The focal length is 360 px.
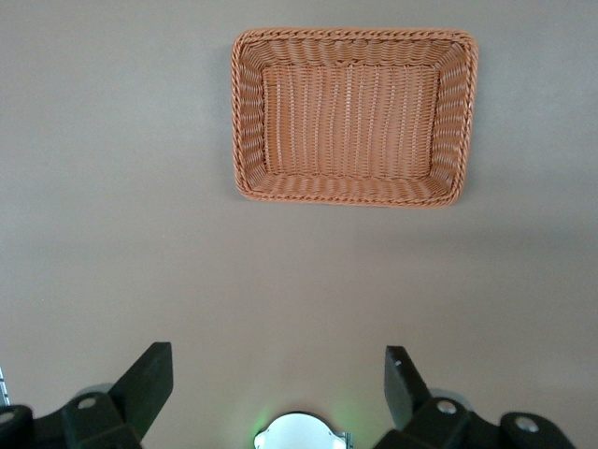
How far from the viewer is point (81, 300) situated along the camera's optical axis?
2.330ft

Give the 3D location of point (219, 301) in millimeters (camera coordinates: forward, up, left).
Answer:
(684, -138, 156)

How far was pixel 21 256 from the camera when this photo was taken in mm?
698

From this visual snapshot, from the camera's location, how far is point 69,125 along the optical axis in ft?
2.057

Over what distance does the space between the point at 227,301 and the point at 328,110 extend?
0.387 meters

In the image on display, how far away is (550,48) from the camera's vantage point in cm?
53.3

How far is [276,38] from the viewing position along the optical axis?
510 mm

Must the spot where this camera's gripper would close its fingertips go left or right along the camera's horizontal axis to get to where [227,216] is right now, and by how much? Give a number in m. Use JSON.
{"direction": "left", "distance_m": 0.121}

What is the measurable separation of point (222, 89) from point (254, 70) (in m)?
0.066

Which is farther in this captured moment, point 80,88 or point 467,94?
point 80,88

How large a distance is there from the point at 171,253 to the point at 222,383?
0.283 meters

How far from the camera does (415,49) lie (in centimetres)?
51.6

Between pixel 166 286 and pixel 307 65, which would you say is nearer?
pixel 307 65

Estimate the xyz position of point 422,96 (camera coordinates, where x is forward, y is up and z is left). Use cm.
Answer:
(56.2, 20.5, -18.8)

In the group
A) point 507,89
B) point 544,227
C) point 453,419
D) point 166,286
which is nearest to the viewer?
point 453,419

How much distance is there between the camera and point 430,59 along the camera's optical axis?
535 mm

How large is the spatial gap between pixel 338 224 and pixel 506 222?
27.9cm

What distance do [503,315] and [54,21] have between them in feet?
2.978

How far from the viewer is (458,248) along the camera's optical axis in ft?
2.026

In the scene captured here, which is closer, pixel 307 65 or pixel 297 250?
pixel 307 65

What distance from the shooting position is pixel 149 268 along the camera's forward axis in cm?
68.0

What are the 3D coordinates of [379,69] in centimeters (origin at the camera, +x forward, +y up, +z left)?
(55.8, 24.5, -12.1)

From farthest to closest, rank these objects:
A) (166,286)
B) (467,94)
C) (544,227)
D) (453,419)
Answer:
(166,286) > (544,227) > (467,94) > (453,419)

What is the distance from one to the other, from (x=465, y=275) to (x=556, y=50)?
1.212 ft

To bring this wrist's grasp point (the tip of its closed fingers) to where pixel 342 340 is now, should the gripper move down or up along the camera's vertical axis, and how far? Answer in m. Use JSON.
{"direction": "down", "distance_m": 0.147}

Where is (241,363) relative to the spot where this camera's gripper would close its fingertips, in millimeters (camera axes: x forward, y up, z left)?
(547, -203, 109)

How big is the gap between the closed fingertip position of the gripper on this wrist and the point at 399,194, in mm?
445
